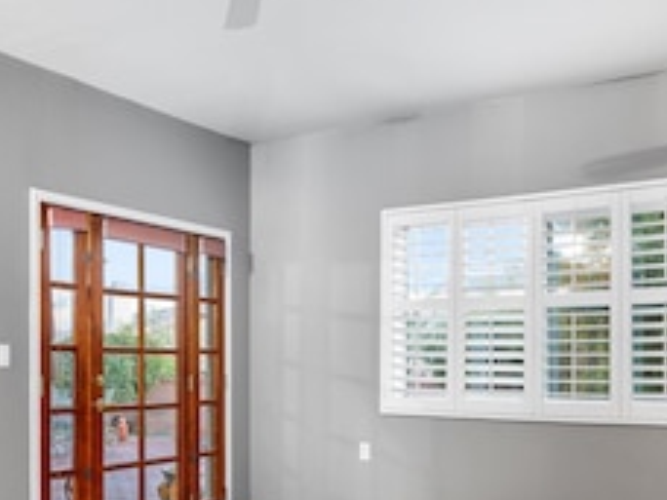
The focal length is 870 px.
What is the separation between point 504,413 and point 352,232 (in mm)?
1624

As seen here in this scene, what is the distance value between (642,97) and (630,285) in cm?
106

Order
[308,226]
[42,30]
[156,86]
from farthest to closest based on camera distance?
[308,226]
[156,86]
[42,30]

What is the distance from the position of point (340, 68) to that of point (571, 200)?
5.18ft

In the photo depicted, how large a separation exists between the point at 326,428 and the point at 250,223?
1.63 metres

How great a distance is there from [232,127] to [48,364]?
2272 millimetres

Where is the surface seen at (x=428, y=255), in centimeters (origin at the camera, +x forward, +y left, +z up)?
(588, -59, -7)

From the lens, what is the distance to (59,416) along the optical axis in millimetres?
4763

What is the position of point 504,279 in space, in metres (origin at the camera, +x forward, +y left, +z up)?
(5.60, -1.02, -0.21)

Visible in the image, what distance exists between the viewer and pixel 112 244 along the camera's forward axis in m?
5.28

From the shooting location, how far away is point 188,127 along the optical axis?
6.04m

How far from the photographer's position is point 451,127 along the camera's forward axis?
591 centimetres

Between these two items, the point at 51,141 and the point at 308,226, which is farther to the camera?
the point at 308,226

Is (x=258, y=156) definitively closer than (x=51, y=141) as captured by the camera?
No

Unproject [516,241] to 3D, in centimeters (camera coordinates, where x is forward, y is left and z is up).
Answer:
(559, -108, 2)

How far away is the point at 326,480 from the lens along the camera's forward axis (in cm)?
601

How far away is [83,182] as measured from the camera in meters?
5.07

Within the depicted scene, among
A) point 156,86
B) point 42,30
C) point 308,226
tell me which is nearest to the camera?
point 42,30

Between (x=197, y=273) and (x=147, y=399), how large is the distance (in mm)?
1013

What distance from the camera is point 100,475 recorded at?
494 centimetres

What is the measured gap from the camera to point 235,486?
613 centimetres

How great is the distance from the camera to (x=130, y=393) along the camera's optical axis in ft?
17.3
